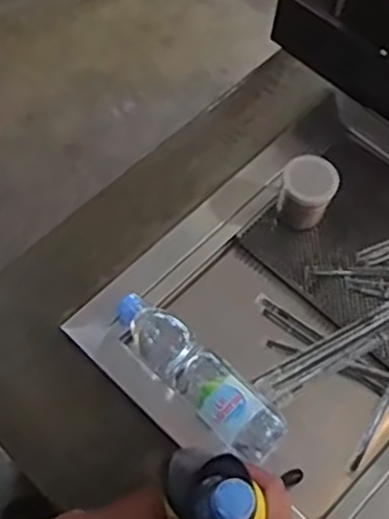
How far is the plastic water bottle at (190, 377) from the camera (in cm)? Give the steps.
Endpoints: (122, 299), (273, 450)
Actual span ≈ 24.9 cm
Apparent span = √((273 − 122)² + (450 − 299)²) = 214 px
Focal length ≈ 700 px
Depth = focal length × actual span ÷ apparent span = 700 × 24.9 ÷ 214 = 81.4 cm
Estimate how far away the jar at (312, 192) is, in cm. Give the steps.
Endpoints: (307, 154), (307, 229)
Actual span ≈ 9.7 cm
Apparent span = 229 − 154 = 75 px
Depth = focal length × actual span ÷ apparent span = 700 × 9.7 ÷ 75 = 90.5 cm
